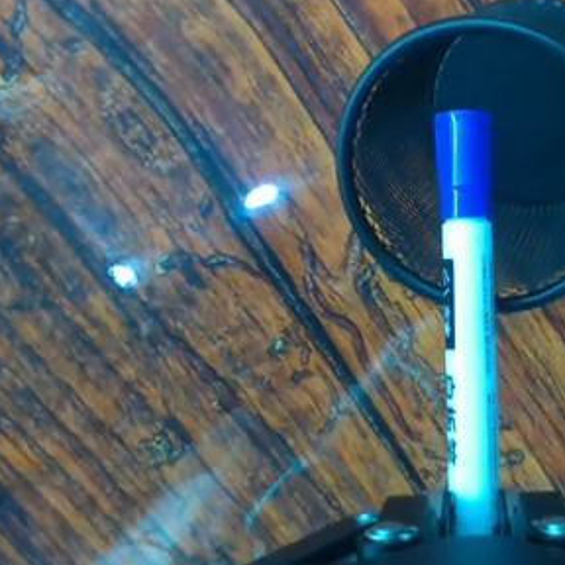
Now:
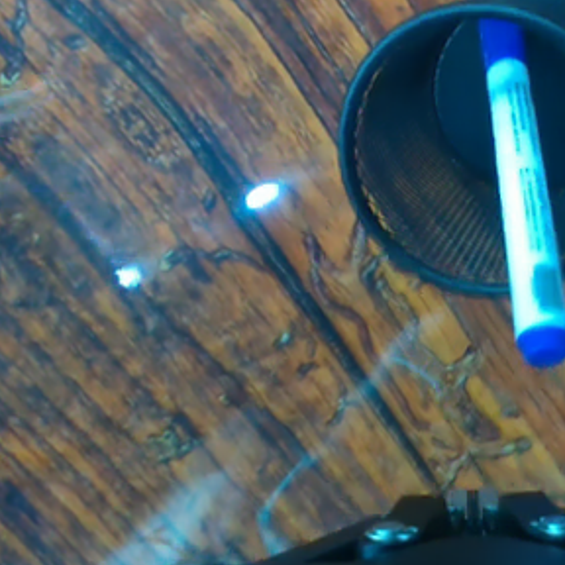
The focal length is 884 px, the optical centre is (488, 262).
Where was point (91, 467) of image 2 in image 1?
[82, 471]
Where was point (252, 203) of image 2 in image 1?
[248, 208]
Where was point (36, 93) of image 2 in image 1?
[31, 92]
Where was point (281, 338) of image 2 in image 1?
[275, 345]
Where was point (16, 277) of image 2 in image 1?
[11, 279]
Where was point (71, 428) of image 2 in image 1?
[63, 431]
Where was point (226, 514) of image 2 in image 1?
[216, 520]
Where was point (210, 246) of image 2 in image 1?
[206, 251]
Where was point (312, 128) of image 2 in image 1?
[311, 136]
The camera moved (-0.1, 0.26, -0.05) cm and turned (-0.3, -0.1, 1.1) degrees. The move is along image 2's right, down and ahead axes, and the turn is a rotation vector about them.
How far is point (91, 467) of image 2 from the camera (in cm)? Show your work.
Match in image 1: (82, 471)
Lens distortion: small
Corrected for the turn = (82, 471) rotated by (0.3, 0.1, -1.1) degrees = (88, 474)
Disparity in y = 474 - 467 = 7 px, too small to triangulate
Depth ~ 46.6 cm
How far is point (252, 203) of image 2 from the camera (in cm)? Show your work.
Match in image 1: (248, 208)
Lens distortion: small
Corrected for the turn = (248, 208) rotated by (0.3, 0.1, -1.1) degrees = (249, 208)
Disparity in y = 208 - 203 = 5 px, too small to triangulate
Depth ~ 39.0 cm
